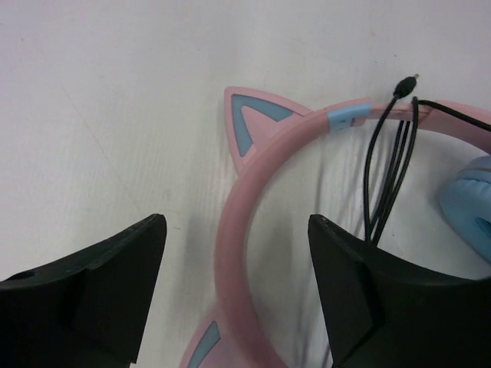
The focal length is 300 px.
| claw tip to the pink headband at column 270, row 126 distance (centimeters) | 6 |
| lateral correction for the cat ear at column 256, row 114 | right |
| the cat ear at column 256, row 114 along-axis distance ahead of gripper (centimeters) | 6 |
